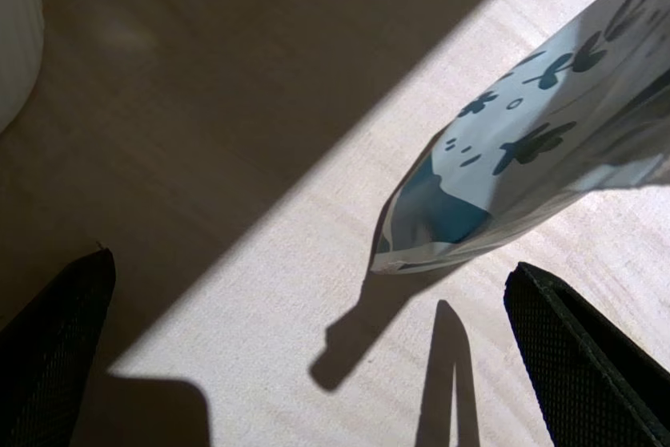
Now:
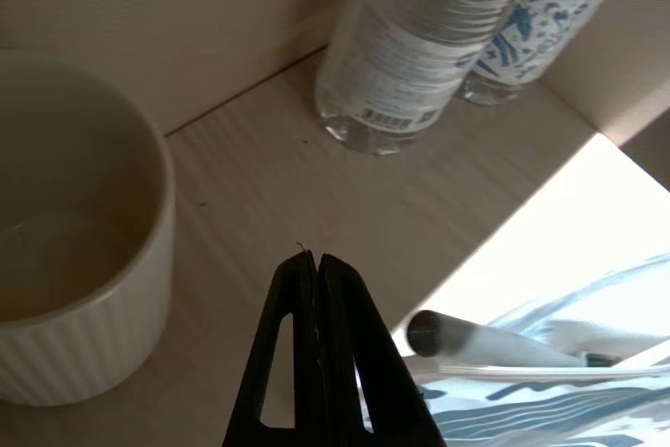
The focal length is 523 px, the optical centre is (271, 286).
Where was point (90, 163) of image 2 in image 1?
out of view
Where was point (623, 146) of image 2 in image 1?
out of view
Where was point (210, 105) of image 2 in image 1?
out of view
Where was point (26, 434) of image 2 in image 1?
out of view
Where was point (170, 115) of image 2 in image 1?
out of view
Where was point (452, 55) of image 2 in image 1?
out of view
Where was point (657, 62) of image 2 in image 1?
out of view
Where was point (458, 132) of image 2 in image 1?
out of view
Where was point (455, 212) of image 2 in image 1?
out of view
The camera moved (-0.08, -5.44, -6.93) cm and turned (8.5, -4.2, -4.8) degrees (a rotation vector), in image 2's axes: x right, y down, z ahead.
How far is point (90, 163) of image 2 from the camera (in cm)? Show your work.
Match in image 1: out of view, so can't triangulate
Depth ≈ 19.3 cm
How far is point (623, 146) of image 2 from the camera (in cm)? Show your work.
Match in image 1: out of view, so can't triangulate
Depth ≈ 33.3 cm
